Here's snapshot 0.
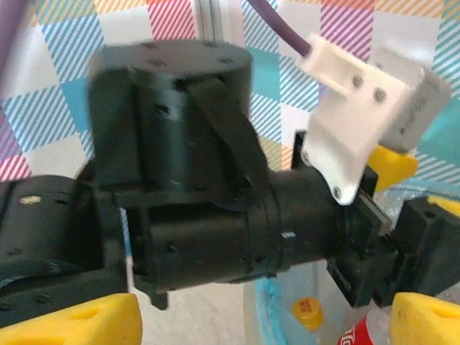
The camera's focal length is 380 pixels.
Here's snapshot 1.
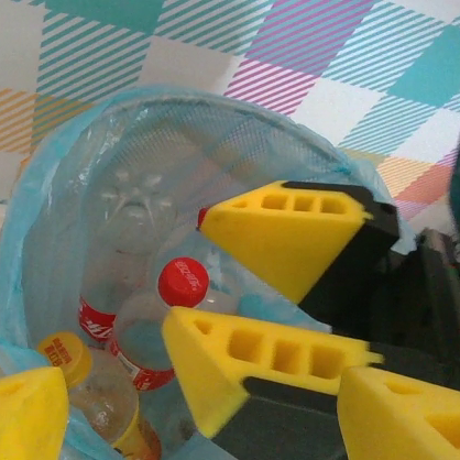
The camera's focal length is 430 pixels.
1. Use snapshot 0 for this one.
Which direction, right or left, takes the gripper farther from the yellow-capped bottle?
Left.
